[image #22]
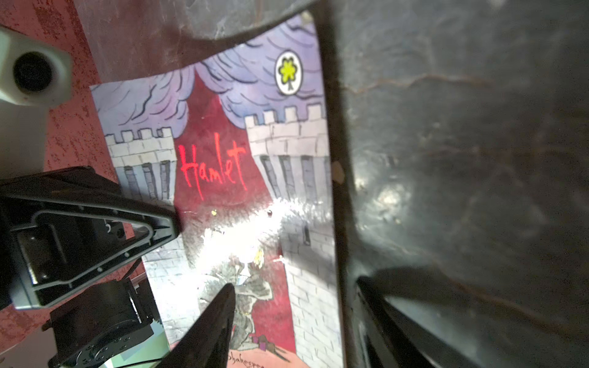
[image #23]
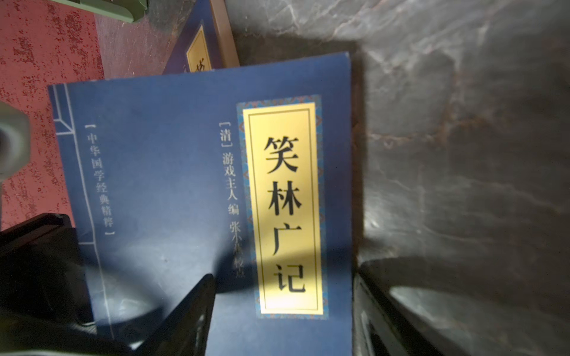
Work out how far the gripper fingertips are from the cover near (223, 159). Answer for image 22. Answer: 0.069 m
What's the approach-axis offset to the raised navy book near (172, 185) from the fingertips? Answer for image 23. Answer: 0.018 m
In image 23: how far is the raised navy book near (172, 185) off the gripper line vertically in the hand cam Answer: up by 0.042 m
